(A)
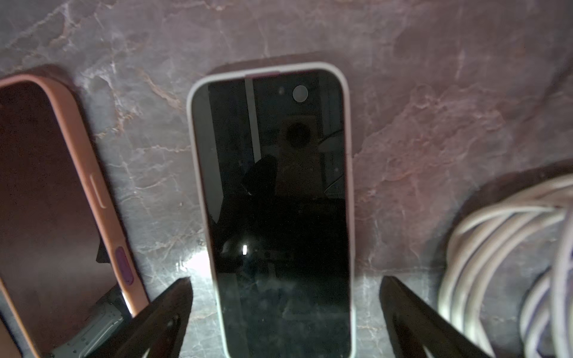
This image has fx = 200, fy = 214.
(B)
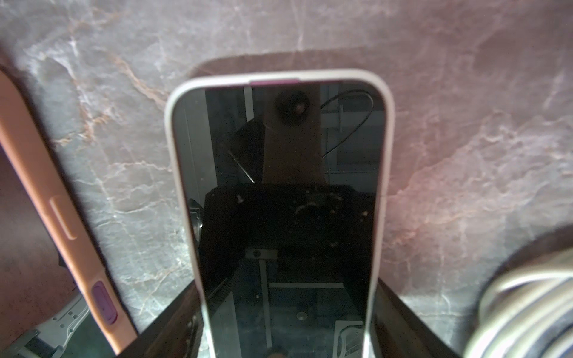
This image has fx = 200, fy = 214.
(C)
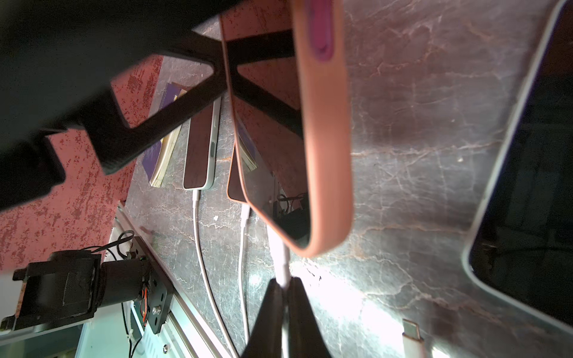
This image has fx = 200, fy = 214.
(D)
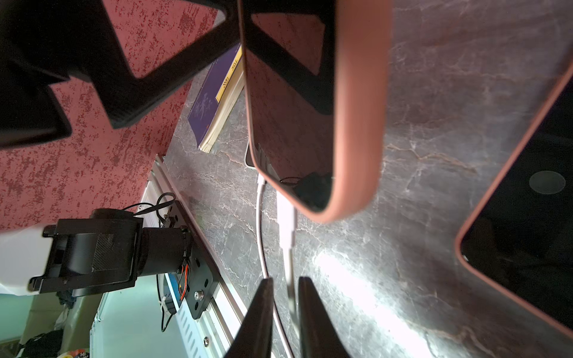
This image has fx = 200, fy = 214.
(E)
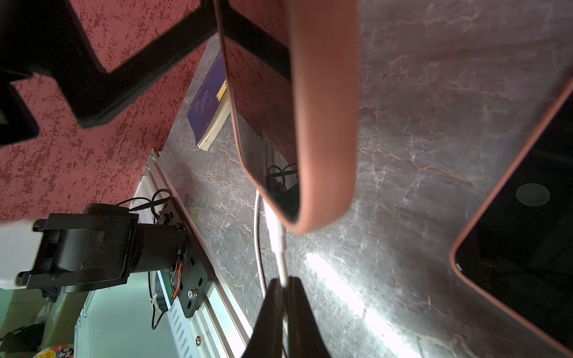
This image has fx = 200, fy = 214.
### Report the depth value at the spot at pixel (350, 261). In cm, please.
16.4

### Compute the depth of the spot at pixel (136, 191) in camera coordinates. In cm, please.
54.8

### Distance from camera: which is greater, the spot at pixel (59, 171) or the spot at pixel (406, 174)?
spot at pixel (59, 171)

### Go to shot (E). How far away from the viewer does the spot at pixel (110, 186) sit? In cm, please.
51.6

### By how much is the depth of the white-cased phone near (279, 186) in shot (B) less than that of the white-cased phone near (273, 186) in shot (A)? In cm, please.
2.6

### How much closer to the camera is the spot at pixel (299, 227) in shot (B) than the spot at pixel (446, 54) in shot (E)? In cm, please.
7.4

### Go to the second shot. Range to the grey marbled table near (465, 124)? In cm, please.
7.5

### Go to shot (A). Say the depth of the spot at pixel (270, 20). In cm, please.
9.5

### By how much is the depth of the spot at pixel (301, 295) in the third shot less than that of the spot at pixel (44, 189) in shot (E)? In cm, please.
35.8

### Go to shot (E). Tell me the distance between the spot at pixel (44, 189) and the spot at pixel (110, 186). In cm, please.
11.1

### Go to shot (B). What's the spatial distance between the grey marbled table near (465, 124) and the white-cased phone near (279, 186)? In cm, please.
7.3

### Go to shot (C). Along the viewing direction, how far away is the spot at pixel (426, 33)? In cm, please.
14.7

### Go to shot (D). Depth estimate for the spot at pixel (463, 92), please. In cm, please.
13.5

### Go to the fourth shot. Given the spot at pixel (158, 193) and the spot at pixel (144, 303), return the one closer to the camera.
spot at pixel (144, 303)

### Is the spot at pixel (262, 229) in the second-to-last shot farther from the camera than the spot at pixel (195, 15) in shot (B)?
Yes

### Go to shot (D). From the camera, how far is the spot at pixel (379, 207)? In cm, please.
15.5

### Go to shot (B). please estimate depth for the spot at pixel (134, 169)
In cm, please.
8.3

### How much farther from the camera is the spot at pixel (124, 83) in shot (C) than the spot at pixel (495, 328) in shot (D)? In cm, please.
43.6

